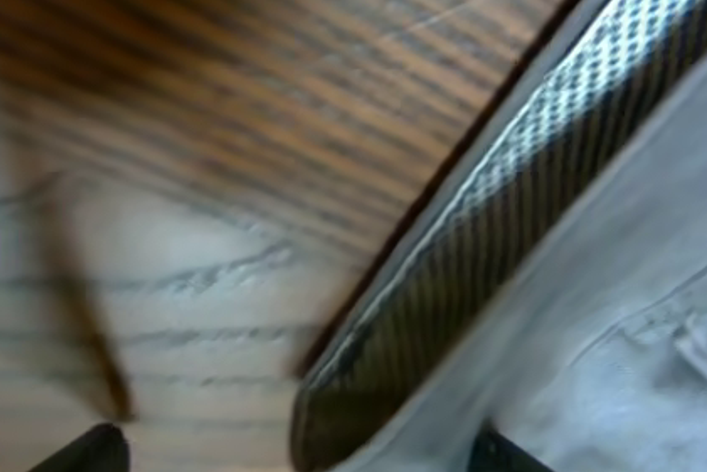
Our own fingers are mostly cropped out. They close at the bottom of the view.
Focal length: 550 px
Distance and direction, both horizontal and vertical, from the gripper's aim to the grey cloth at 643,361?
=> 64 millimeters right, 11 millimeters up
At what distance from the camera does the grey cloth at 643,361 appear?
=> 101 millimeters
